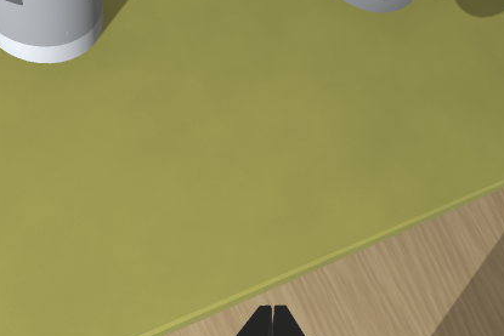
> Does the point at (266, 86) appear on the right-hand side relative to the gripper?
No
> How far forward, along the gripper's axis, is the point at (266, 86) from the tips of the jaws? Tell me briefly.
The along-axis distance from the fingertips to the point at (266, 86) works out to 0.203 m.
